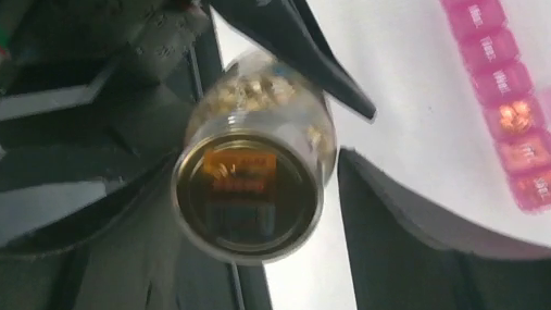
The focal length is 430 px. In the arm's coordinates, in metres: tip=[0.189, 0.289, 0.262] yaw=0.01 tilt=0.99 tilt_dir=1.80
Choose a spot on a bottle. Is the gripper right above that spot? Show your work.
Bottle: pixel (255, 164)
Going straight down, the gripper lands at: (263, 157)
Gap right in the picture ≈ 0.008 m
Gap up in the picture ≈ -0.001 m
Picture right, in the arm's axes = (cos(yaw), sin(yaw)) = (cos(0.01), sin(0.01)) = (1.000, 0.010)
Picture up, in the arm's axes = (-sin(yaw), cos(yaw)) = (-0.010, 1.000)
Move = gap right × picture right + gap up × picture up = 0.008 × (1.000, 0.010) + (-0.001) × (-0.010, 1.000) = (0.008, -0.001) m
New position = tip + move = (0.189, 0.289) + (0.008, -0.001) = (0.197, 0.288) m
Length of the move = √(0.008² + (-0.001)²) = 0.008 m
Lined up (within 0.02 m)? 0.008 < 0.02, so yes
